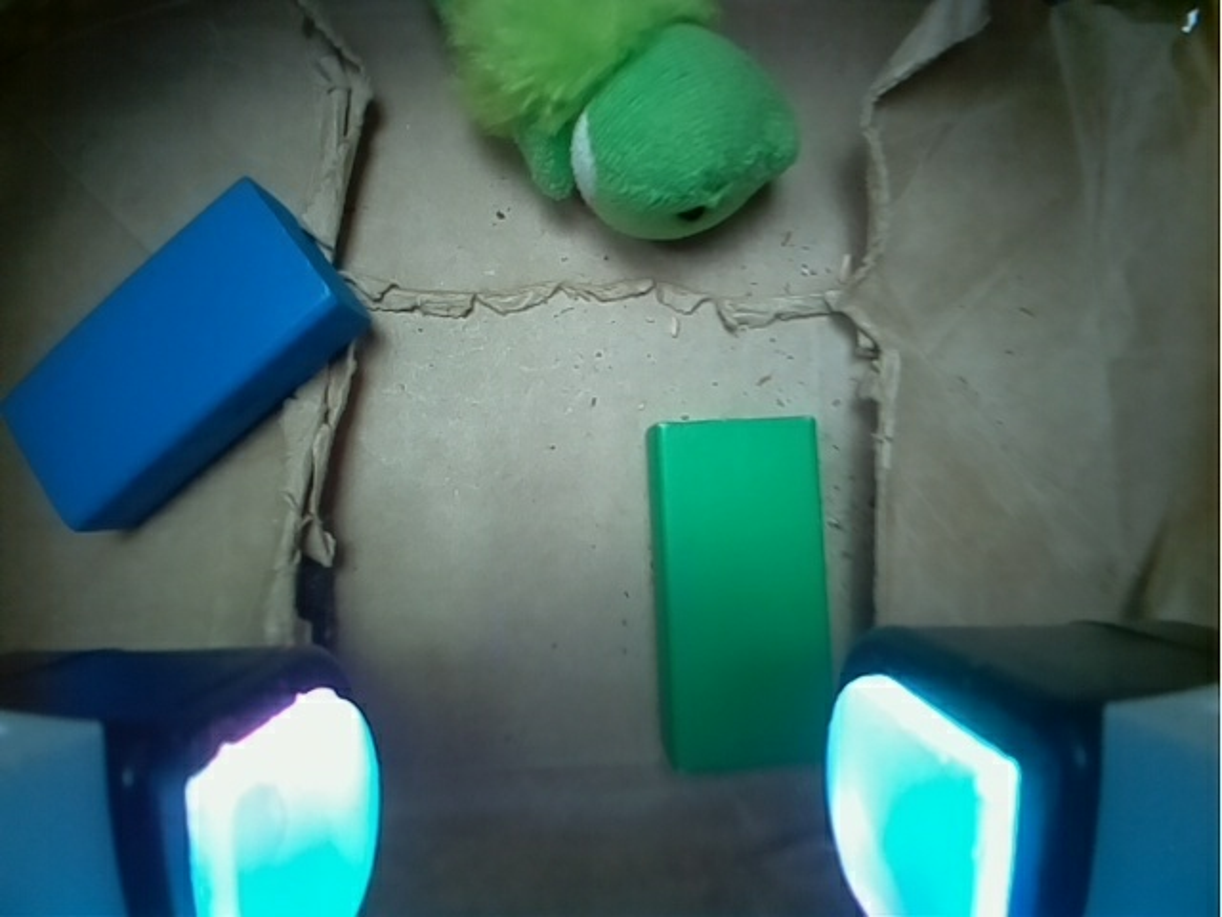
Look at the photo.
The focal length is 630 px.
<question>Sweeping a sheet leftward across the whole view, which ends up covered last: the fuzzy green plush toy or the blue block @ column 239, row 310?</question>
<answer>The blue block.</answer>
<question>If the blue block @ column 239, row 310 were nudged toward the picture's centre line, which way would it travel, right or left?</question>
<answer>Right.</answer>
<question>Cutting away the image from the top down, is the blue block @ column 239, row 310 gone before the green block @ column 739, row 583?</question>
<answer>Yes.</answer>
